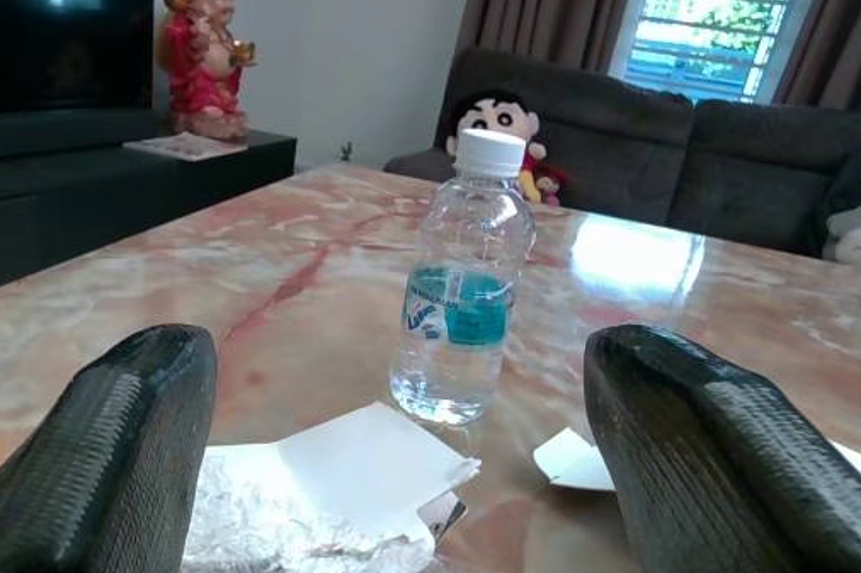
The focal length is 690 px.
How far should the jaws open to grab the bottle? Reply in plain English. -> I'd say 4.6 centimetres.
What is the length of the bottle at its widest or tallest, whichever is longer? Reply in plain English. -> Around 13.3 centimetres, longest side.
